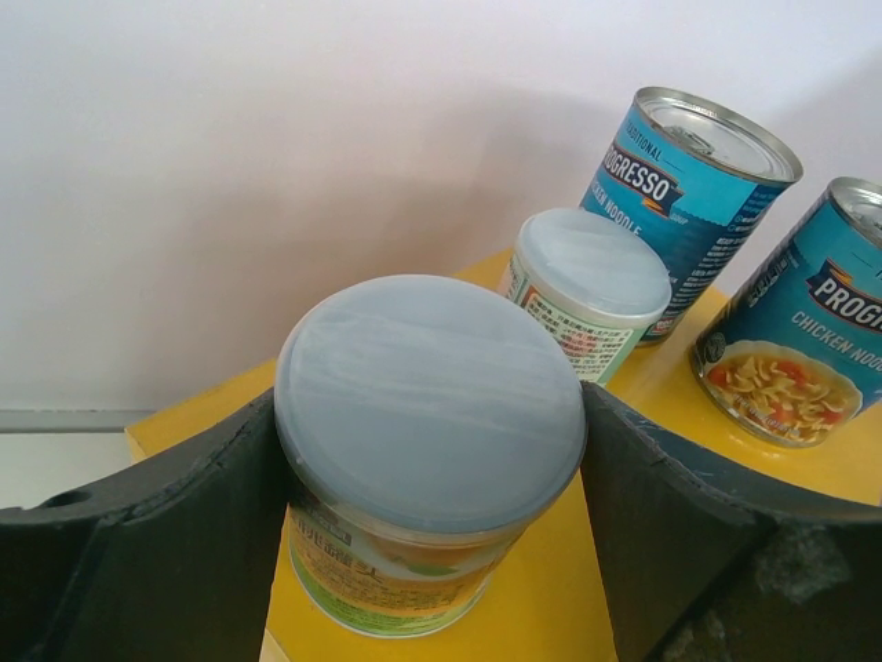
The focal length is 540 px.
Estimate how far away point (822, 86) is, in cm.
44.6
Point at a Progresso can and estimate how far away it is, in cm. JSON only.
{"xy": [691, 175], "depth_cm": 23.2}
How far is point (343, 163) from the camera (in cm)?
40.9
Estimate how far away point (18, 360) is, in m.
0.490
